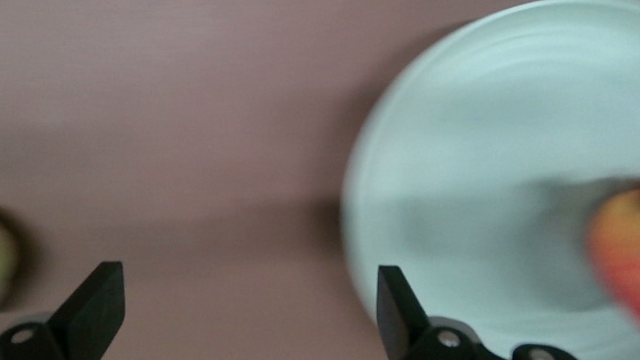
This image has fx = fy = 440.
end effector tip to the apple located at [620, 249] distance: 18.6 cm.
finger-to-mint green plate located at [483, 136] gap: 16.1 cm.
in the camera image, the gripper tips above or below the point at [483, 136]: Below.
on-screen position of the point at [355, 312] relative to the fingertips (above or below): Below.
